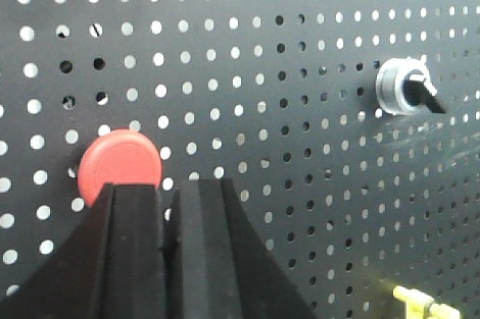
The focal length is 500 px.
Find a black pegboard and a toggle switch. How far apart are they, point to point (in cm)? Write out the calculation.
Black pegboard: pixel (235, 42), depth ≈ 27.8 cm
Toggle switch: pixel (405, 89), depth ≈ 31.9 cm
Offset across the image ≈ 11.5 cm
Depth offset = 31.9 - 27.8 = 4.1 cm
Distance = √(offset across the image² + depth offset²) = √(11.5² + 4.1²) = 12.2 cm
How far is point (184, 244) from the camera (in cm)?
8.9
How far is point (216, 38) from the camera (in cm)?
27.1
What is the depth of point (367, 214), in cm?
34.1
